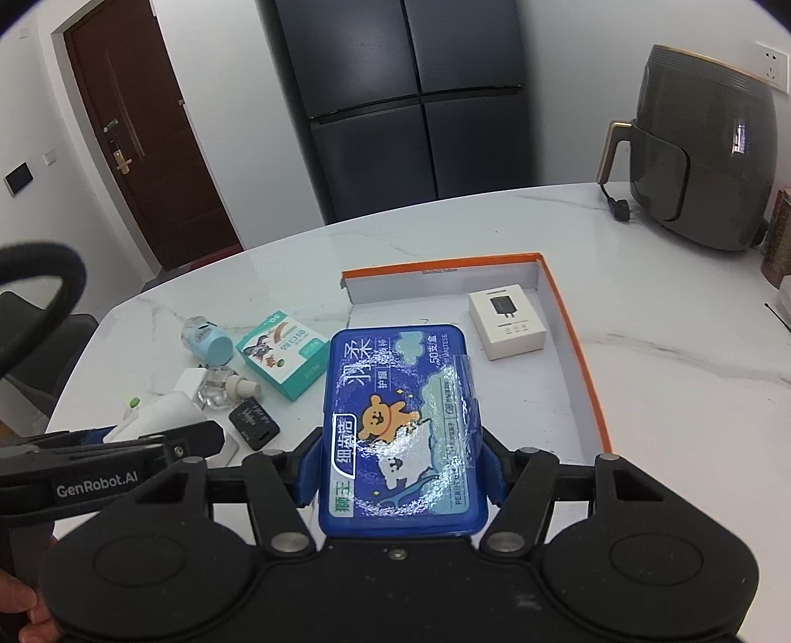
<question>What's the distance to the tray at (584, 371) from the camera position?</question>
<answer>0.268 m</answer>
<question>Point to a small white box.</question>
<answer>(507, 322)</answer>
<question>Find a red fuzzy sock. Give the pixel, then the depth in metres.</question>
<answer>not in this picture</answer>
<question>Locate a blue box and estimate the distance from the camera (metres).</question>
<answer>(401, 421), 0.121 m</answer>
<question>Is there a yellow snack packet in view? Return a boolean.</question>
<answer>false</answer>
